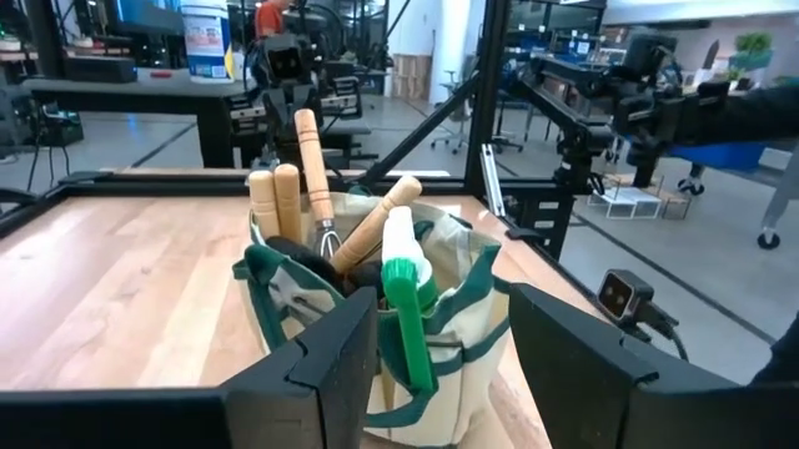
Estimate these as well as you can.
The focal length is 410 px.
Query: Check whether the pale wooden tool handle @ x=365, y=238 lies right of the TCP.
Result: no
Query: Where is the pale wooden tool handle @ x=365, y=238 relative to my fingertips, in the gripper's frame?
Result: left 3.7 centimeters / down 5.0 centimeters / forward 17.1 centimeters
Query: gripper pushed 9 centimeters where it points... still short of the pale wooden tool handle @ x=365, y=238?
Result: yes
